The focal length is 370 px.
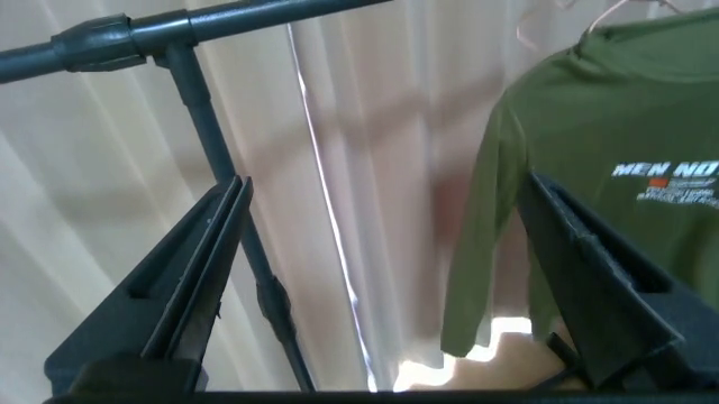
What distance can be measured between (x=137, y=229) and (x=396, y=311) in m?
0.595

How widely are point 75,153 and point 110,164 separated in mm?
46

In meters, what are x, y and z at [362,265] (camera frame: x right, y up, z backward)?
(0.024, -0.137, -0.794)

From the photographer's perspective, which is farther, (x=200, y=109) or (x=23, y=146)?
(x=23, y=146)

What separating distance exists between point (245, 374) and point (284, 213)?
43.7cm

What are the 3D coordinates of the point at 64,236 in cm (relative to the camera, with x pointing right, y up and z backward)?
(-47.2, -5.6, -60.3)

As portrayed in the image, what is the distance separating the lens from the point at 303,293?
0.780 metres

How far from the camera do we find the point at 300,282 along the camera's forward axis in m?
0.764

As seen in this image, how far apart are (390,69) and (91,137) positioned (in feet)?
1.527

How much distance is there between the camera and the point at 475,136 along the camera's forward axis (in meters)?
0.739

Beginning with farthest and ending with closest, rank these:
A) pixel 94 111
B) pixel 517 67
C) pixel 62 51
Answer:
pixel 517 67
pixel 94 111
pixel 62 51

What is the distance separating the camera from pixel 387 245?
78.5 centimetres

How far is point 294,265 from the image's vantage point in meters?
0.738

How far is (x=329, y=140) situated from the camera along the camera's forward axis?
63.4 cm

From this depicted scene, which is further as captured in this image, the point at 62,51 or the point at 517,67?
the point at 517,67

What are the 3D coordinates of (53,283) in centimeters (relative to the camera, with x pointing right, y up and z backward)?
(-52.0, -14.2, -64.0)

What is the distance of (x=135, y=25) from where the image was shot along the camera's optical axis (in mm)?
255

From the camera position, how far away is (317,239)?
73.5 cm

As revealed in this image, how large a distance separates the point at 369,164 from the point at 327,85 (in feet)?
0.536

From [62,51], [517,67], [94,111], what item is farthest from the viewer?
[517,67]

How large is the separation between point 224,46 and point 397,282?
1.982 feet

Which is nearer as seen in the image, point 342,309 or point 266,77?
point 266,77

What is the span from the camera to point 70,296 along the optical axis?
660 mm
